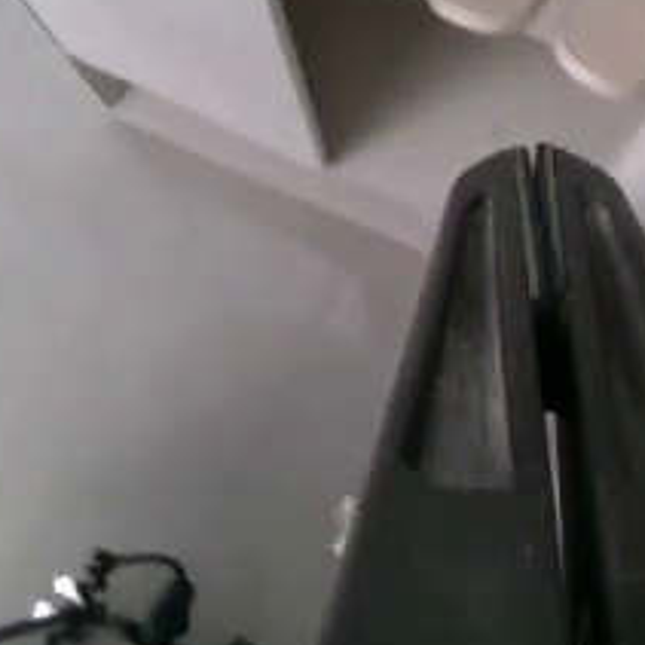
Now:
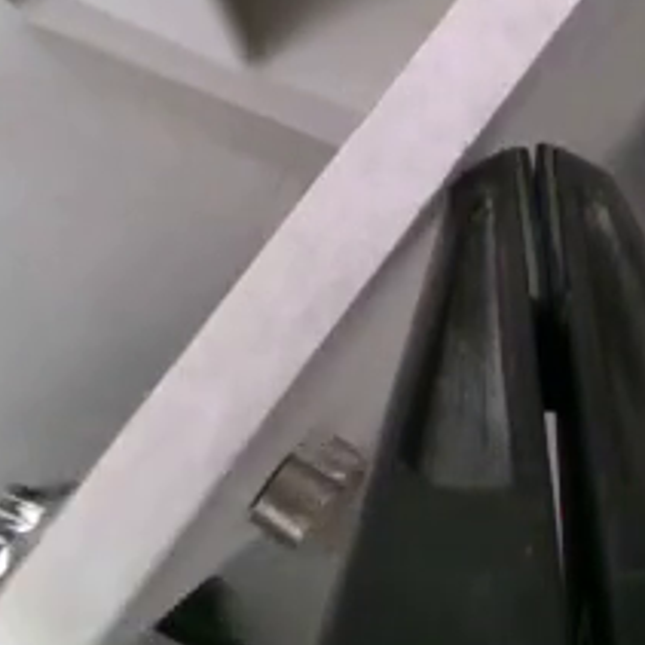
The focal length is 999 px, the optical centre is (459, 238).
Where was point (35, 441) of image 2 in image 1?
[104, 513]
